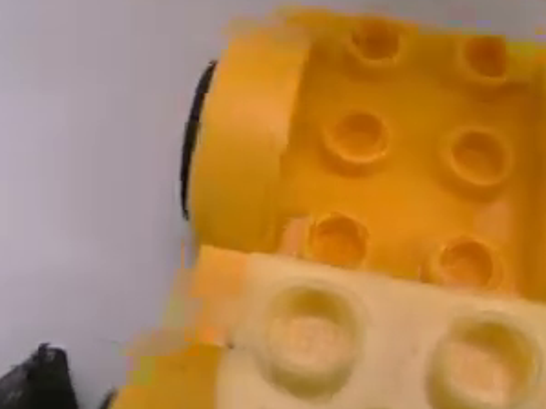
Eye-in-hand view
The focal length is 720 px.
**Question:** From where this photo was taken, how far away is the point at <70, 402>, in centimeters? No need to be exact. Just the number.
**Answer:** 9

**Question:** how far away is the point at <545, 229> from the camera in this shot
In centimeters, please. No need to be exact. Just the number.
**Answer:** 9

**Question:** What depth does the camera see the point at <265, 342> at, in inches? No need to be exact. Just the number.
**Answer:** 3

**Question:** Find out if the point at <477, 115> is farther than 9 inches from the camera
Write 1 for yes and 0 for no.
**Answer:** 0

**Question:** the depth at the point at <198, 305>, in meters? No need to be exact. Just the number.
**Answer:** 0.08

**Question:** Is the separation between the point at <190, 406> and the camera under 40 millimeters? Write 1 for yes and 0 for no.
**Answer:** 0

